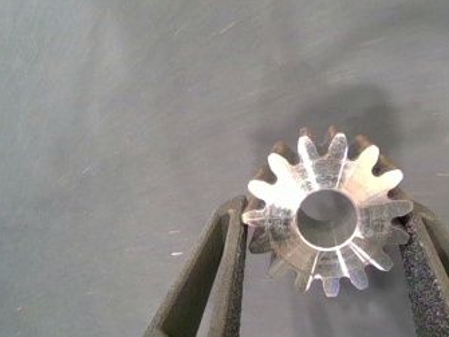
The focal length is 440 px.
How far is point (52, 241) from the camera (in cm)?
19.4
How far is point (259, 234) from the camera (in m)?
0.113
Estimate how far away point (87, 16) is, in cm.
17.5
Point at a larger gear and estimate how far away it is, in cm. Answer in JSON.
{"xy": [326, 246], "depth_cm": 11.2}
